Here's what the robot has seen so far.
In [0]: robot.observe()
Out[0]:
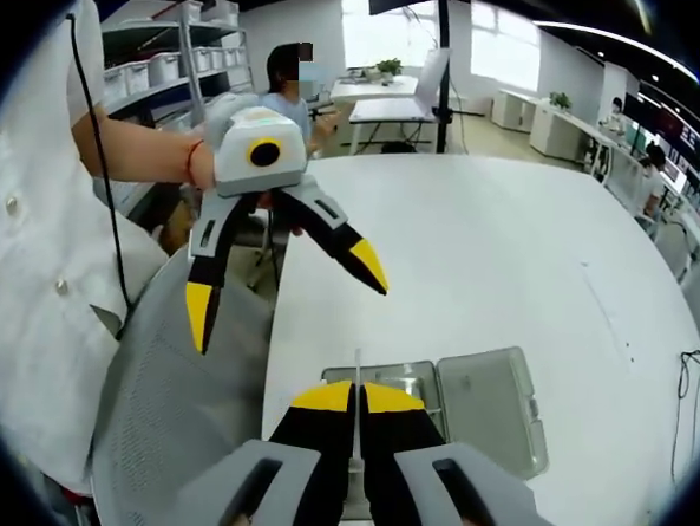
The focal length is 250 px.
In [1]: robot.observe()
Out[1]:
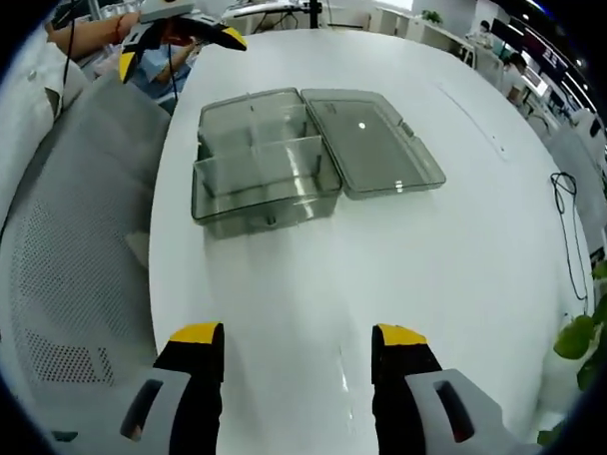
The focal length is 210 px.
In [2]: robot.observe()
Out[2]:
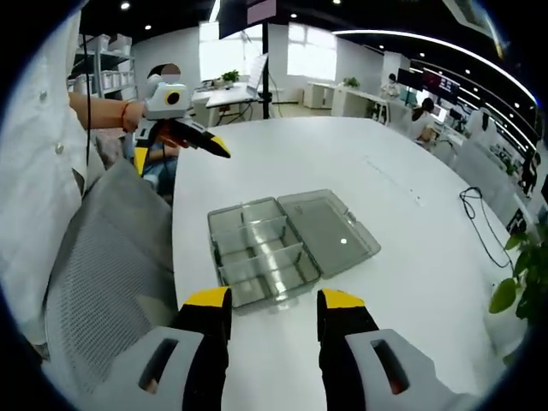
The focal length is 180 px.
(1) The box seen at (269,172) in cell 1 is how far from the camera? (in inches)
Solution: 7.5
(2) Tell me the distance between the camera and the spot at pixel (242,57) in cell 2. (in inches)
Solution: 128.2
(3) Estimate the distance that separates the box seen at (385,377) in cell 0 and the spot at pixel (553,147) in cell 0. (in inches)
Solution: 157.8
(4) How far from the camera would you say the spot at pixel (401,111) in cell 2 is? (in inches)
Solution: 55.1
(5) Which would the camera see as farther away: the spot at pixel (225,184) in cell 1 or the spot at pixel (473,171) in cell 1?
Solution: spot at pixel (473,171) in cell 1
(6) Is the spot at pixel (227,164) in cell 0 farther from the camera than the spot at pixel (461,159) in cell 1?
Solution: no
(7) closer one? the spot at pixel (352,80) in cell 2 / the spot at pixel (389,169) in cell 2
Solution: spot at pixel (389,169) in cell 2
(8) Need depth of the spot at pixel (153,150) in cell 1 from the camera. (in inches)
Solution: 9.6
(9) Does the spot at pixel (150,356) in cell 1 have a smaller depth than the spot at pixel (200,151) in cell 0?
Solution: yes
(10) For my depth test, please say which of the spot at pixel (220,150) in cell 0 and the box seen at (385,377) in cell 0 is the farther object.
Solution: box seen at (385,377) in cell 0
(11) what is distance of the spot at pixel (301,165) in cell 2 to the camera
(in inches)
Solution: 18.8
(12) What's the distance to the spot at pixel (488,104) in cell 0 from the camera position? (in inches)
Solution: 140.3
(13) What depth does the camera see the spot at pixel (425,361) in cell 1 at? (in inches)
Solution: 2.4
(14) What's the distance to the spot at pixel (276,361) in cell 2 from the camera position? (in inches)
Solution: 6.2
